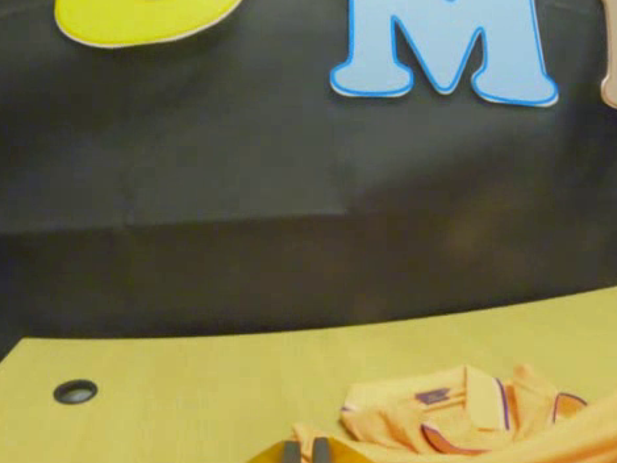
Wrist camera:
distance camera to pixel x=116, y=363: 53.8 centimeters
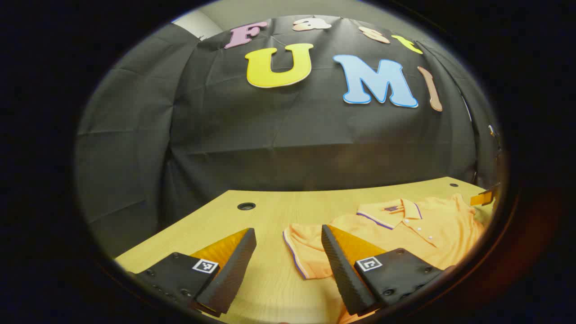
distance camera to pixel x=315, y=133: 55.9 centimeters
